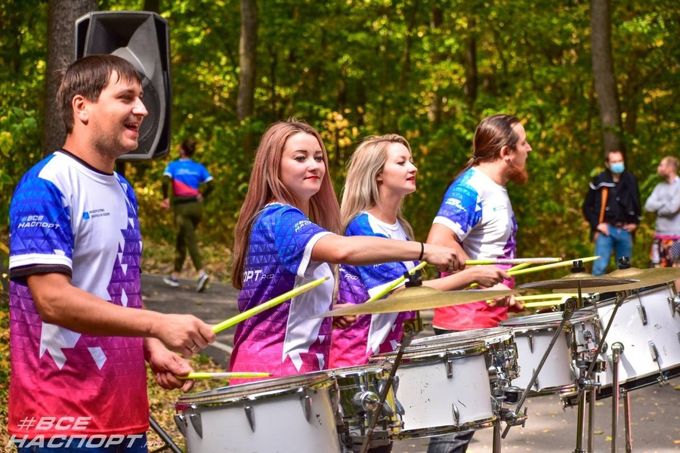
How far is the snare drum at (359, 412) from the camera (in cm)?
645.6
